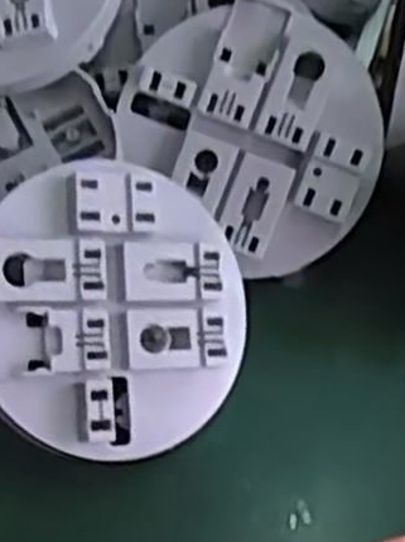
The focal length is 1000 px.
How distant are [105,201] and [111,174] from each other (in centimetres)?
1.0

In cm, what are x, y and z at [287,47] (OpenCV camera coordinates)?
(3.2, -8.4, 38.8)

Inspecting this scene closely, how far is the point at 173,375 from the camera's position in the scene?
350 millimetres

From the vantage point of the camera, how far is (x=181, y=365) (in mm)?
351

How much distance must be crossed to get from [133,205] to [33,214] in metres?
0.035

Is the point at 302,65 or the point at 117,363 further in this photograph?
the point at 302,65

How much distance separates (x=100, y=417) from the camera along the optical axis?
13.09 inches

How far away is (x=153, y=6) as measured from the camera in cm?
42.1

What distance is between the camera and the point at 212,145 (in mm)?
395

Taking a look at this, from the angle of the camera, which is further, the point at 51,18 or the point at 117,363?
the point at 51,18

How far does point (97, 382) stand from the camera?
33.6 centimetres

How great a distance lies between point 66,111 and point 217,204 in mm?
71

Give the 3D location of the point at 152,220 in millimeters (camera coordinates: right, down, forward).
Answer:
(-18, -18, 353)

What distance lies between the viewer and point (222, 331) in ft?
1.172

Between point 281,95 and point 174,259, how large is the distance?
8.1cm

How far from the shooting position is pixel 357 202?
0.392 m

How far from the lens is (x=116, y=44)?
1.367 feet

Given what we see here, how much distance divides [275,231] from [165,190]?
5.8 cm

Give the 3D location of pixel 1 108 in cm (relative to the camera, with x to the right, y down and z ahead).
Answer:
(-8.2, -6.6, 40.7)
